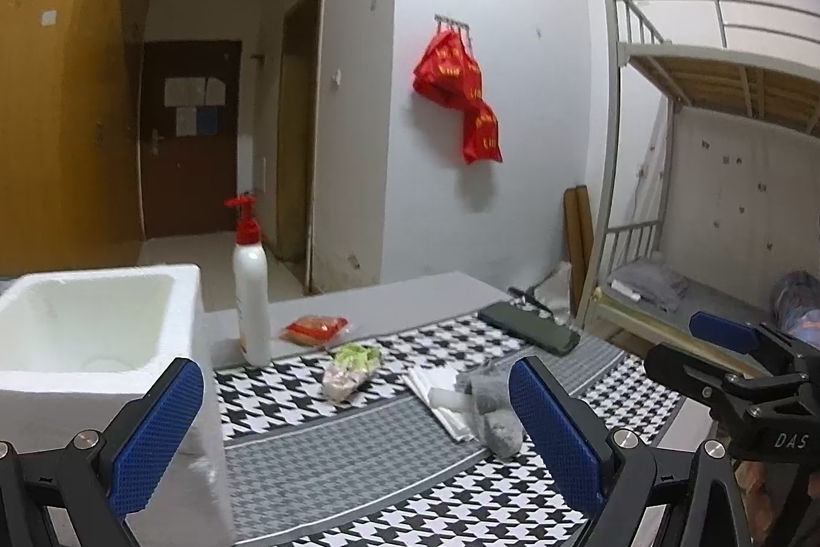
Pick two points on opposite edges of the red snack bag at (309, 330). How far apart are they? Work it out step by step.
True size ≈ 8.0 cm
Opposite edges: (283, 330), (342, 330)
Size in the image = 342 − 283 = 59 px
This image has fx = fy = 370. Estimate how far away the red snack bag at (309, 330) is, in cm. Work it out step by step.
Depth = focal length × true size / size in the image = 370 × 8.0 / 59 = 50.2 cm
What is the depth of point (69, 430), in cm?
12.7
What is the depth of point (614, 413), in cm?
32.6
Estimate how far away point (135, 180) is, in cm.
306.4
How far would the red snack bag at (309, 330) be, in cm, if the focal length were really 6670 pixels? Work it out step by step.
Depth = focal length × true size / size in the image = 6670 × 8.0 / 59 = 904.4 cm
